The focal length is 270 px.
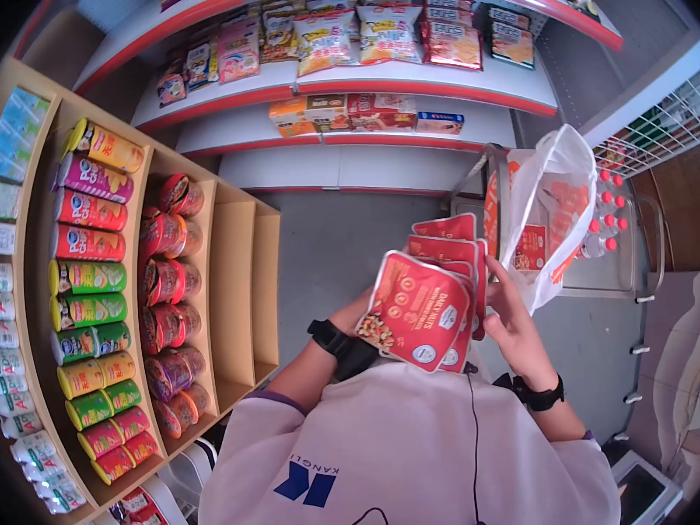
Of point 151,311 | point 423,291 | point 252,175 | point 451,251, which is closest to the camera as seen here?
point 423,291

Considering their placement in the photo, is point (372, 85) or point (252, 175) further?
point (252, 175)

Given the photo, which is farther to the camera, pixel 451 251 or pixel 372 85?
pixel 372 85

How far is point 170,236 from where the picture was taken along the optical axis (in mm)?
616

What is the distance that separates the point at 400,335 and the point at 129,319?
0.596m

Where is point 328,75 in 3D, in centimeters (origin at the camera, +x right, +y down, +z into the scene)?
(-5.8, -46.0, 54.2)

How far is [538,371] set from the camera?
240mm

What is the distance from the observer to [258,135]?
2.777ft

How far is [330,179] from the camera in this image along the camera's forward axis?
4.054ft

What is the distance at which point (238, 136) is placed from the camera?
0.868m

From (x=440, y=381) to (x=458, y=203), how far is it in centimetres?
96.2

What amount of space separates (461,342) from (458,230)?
0.143 meters

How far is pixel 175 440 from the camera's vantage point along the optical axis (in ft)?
1.826

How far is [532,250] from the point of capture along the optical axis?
24.14 inches

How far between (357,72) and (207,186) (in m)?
0.576

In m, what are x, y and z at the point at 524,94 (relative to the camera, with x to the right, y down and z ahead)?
(0.443, -0.432, 0.477)

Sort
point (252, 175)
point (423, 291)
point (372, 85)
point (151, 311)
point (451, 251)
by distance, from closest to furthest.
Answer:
1. point (423, 291)
2. point (451, 251)
3. point (151, 311)
4. point (372, 85)
5. point (252, 175)

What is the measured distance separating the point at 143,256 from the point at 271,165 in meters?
0.870

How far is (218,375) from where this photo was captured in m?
0.992

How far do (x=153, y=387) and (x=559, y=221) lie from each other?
1277mm

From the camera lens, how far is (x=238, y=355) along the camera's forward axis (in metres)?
1.019

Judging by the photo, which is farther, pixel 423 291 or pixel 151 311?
pixel 151 311

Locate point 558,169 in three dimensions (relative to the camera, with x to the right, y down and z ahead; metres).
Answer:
(0.479, -0.214, 0.452)
